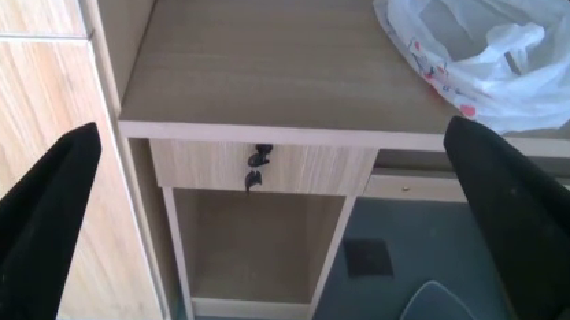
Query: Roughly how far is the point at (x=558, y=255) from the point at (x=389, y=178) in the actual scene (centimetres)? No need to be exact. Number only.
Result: 51
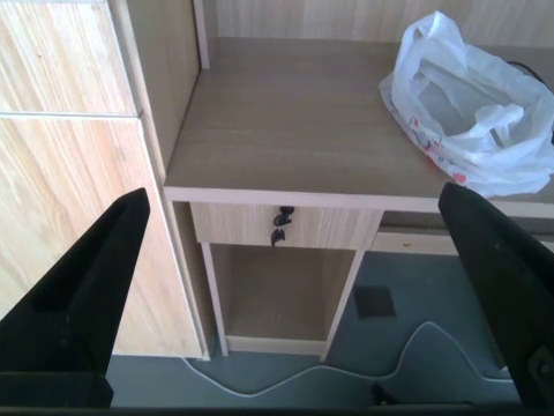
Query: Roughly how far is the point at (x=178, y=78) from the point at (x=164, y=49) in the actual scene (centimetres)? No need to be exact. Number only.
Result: 7
